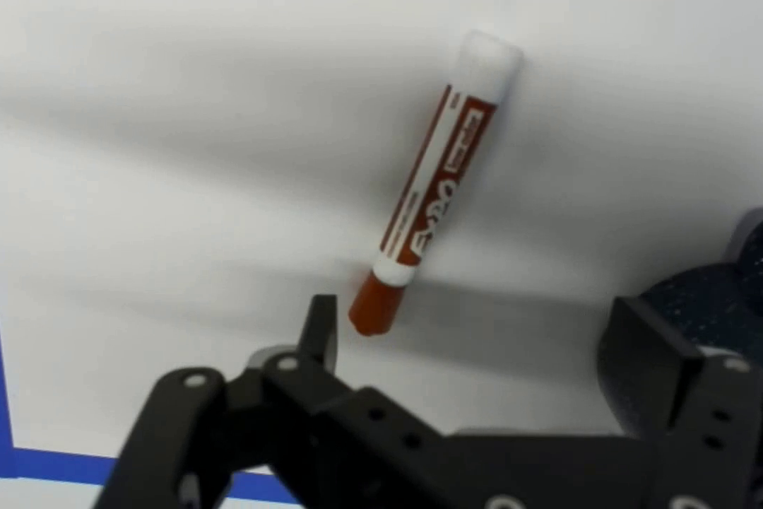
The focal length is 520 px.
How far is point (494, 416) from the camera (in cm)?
27.0
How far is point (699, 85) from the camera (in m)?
0.182
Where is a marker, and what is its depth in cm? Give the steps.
Pixel: (436, 184)
Opposite edges: (374, 335), (499, 40)
Size in the image = √((499 − 374)² + (335 − 40)²) = 320 px
Actual size ≈ 11.6 cm
Distance from the camera = focal length × actual size ÷ size in the image = 520 × 11.6 ÷ 320 = 18.9 cm
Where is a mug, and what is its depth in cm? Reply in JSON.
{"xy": [701, 297], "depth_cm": 20.8}
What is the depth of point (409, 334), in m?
0.234
